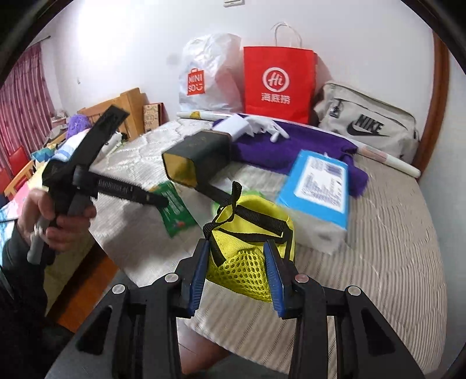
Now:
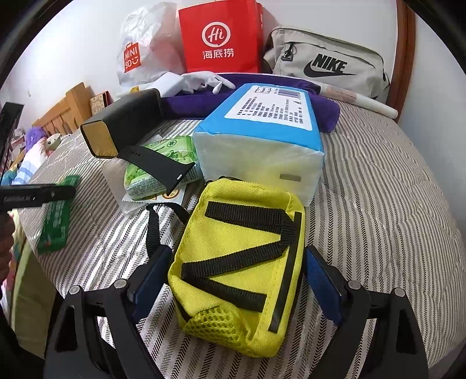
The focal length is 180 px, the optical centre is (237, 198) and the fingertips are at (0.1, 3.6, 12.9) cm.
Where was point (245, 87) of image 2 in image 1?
[304, 157]
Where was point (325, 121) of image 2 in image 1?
[356, 188]
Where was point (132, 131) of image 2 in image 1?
[210, 171]
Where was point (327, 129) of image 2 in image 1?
[356, 194]
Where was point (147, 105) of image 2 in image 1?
[222, 150]
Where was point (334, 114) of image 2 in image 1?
[364, 183]
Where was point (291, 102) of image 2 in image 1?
[335, 183]
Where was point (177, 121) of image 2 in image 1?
[243, 165]
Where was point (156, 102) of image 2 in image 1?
[228, 146]
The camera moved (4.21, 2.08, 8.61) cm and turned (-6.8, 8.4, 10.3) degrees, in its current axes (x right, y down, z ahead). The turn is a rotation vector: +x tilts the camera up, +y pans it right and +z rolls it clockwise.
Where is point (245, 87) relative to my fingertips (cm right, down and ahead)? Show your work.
In image 1: (304, 157)
Lens distortion: too large to triangulate
Depth ≈ 18.6 cm
Right of the camera ≈ 1.1 cm
Down from the camera ≈ -13.3 cm
Offset = (right, down, depth) − fingertips = (1.1, -13.3, 18.6) − (0.1, 3.6, 12.9) = (1.0, -16.9, 5.7) cm
Between the fingers? no
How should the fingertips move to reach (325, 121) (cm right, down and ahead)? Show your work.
In image 1: (356, 188)
Lens distortion: too large to triangulate
Depth ≈ 21.4 cm
Right of the camera ≈ 12.4 cm
Down from the camera ≈ -10.8 cm
Offset = (right, down, depth) − fingertips = (12.4, -10.8, 21.4) − (0.1, 3.6, 12.9) = (12.3, -14.4, 8.5) cm
Between the fingers? no
